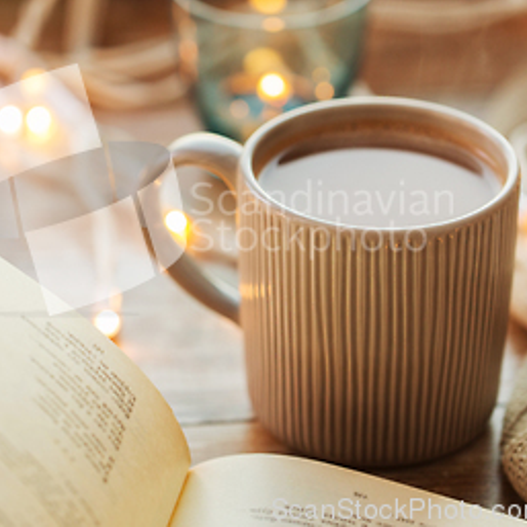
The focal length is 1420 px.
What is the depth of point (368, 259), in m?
0.403
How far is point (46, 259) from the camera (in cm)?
54.5
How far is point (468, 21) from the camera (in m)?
0.673
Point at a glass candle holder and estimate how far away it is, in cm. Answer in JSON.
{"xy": [267, 25], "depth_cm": 56.3}
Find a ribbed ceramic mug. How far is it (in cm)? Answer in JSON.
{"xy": [366, 292], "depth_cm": 40.9}
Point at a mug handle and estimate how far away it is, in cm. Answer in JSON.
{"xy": [228, 173], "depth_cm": 44.6}
